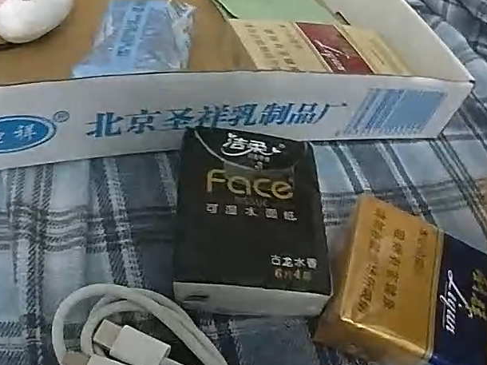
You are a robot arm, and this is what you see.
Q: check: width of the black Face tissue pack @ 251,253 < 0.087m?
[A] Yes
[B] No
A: A
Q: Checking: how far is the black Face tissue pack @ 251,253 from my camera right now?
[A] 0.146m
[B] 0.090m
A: A
